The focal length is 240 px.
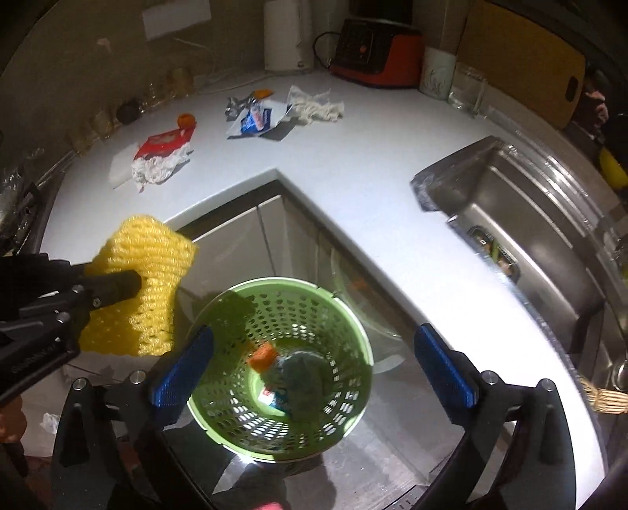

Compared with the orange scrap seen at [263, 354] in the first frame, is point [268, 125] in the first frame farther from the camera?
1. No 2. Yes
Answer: 1.
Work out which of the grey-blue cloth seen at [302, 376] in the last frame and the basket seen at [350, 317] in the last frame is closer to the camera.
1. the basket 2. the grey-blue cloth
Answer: 1.
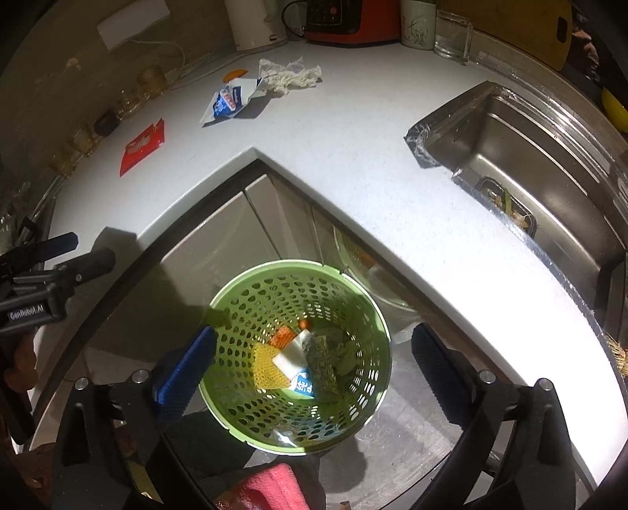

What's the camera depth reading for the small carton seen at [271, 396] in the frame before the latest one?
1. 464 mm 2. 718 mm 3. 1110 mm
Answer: 1.
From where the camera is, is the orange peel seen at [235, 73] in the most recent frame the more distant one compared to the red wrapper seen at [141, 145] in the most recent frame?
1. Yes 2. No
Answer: 1.
